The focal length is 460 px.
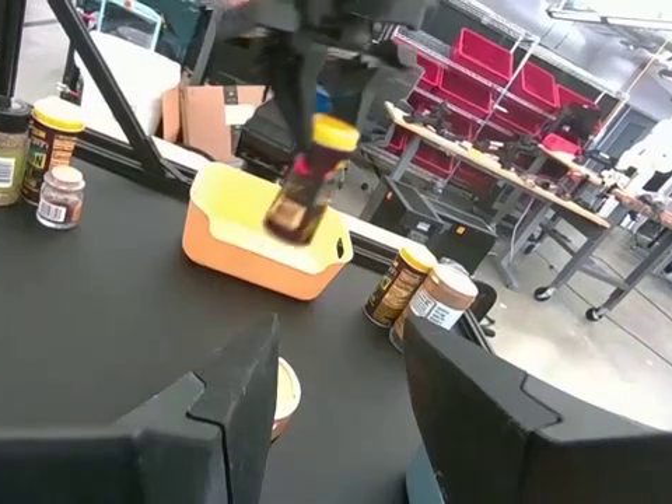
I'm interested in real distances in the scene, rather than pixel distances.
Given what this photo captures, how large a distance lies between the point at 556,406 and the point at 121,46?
239.3 cm

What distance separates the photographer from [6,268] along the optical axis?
381mm

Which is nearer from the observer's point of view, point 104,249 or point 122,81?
point 104,249

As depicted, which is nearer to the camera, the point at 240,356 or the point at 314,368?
the point at 240,356

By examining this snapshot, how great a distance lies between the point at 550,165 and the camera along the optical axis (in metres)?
3.792

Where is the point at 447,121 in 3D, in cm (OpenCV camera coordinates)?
(85.1, -101.4, 360.6)

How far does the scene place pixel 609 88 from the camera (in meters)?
4.844

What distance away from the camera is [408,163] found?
3.513m

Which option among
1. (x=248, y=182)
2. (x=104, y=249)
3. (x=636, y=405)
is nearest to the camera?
(x=104, y=249)

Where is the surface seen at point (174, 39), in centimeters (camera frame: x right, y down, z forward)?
(-85.0, -111.1, 230.1)

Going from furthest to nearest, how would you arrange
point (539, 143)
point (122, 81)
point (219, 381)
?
point (539, 143) → point (122, 81) → point (219, 381)

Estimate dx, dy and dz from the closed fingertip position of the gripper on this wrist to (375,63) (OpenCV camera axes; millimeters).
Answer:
(33, -180, 284)

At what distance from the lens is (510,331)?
9.875ft

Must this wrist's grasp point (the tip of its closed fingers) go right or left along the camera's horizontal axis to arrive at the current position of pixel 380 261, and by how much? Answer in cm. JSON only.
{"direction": "right", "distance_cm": 6.8}

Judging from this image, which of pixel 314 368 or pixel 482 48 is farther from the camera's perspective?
pixel 482 48

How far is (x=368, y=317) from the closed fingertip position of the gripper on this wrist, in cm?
50.5

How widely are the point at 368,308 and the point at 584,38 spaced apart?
5.318m

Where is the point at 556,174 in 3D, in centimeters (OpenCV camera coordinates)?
(175.3, -62.2, 379.4)

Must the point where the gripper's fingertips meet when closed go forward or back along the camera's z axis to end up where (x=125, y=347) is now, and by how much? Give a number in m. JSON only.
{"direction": "forward", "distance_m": 0.266}

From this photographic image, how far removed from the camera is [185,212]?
2.004ft

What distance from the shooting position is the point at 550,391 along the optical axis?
0.072 metres

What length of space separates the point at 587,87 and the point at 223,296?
537.4cm

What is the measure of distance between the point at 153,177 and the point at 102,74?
0.469 ft

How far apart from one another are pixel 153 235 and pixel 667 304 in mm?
6394

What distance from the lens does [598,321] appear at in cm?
398.3

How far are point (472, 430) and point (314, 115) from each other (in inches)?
12.21

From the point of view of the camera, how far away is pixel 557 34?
15.587ft
